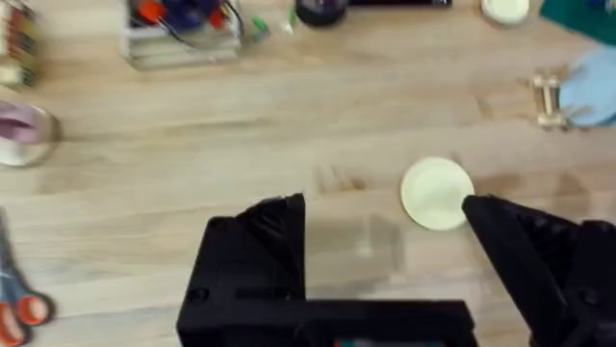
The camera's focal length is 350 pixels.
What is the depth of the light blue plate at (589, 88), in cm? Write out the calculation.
Actual size ≈ 11.1 cm
Edges: (587, 54), (587, 125)
Size in the image = 125 - 54 = 71 px
Depth = focal length · actual size / size in the image = 350 · 11.1 / 71 = 54.7 cm
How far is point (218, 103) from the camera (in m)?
0.583
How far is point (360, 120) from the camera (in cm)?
58.0
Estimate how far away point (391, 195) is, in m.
0.555
